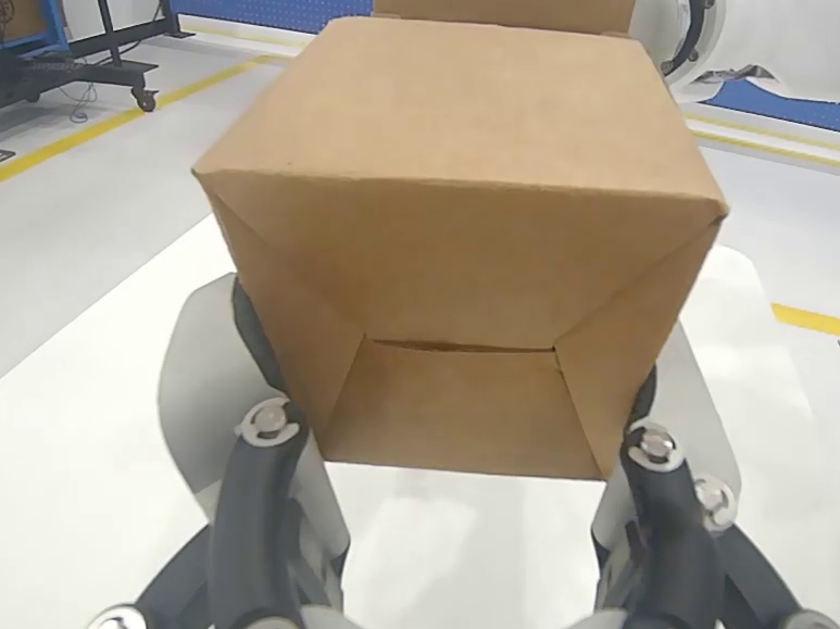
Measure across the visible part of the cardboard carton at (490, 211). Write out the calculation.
Actual size ≈ 8.4 cm
Endpoints: (255, 306), (689, 132)
Size in pixels = sqrt((689 - 255)^2 + (306 - 132)^2) = 468 px
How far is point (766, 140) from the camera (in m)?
2.831
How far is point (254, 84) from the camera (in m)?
2.626
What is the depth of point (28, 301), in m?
1.256
